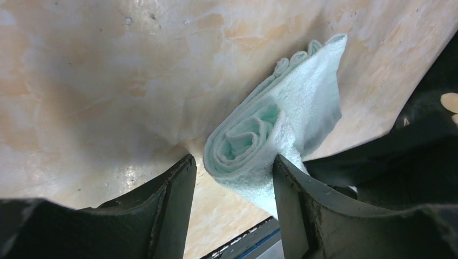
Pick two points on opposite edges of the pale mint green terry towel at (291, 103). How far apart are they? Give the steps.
True size ≈ 12.5 cm
Opposite edges: (233, 190), (339, 34)
Size in pixels = sqrt((339 - 233)^2 + (190 - 34)^2) = 189 px
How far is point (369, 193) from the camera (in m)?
0.197
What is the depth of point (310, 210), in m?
0.076
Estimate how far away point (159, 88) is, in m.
0.107
